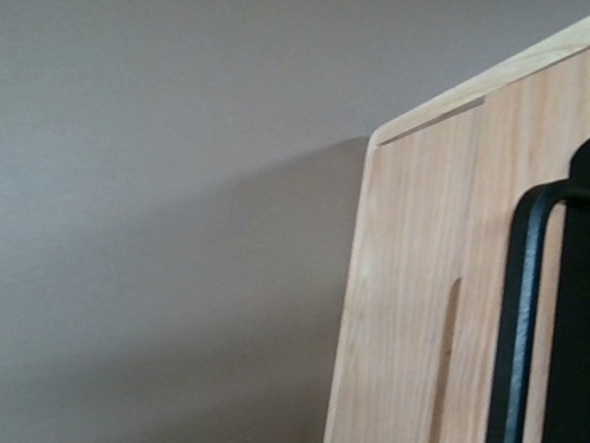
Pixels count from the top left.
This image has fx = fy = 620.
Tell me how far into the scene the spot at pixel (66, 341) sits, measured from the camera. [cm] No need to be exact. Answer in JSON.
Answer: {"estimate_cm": 40}
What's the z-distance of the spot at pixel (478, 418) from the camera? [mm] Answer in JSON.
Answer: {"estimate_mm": 255}
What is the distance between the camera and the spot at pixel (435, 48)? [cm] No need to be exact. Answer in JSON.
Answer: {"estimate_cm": 49}
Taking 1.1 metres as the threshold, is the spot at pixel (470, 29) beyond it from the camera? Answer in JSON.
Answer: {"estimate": false}
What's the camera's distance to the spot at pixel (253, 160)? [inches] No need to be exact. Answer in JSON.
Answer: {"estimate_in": 17}
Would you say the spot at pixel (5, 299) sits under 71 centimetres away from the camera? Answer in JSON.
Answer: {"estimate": true}
